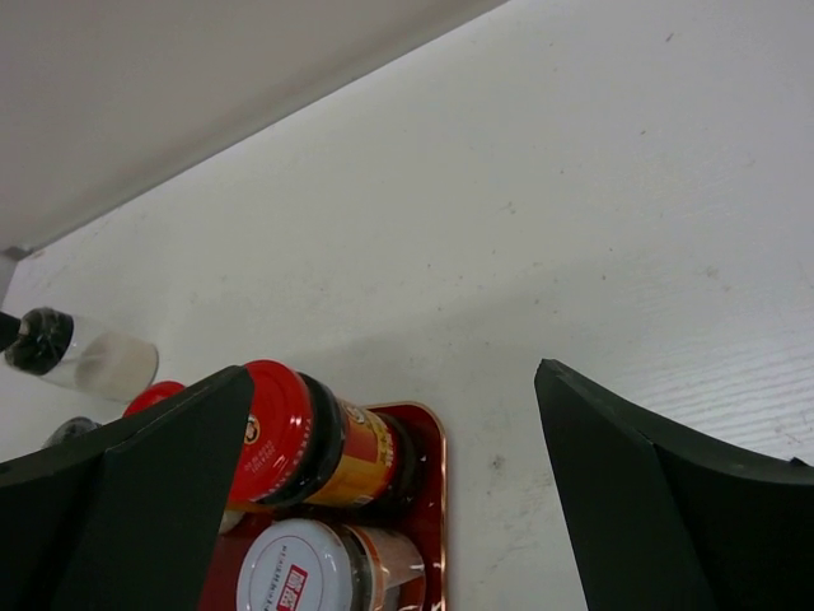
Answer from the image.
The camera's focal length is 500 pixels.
> Estimate the left/right move needed to align the gripper with the grey-capped bottle located at (57, 346). A rough figure will do.
Left 0.30 m
> how much further forward from fingertips to the grey-capped bottle located at (57, 346)
A rough figure will do.
0.17 m
> What is the current distance between the fingertips and the red tray located at (422, 522)? A rough figure will do.
0.20 m
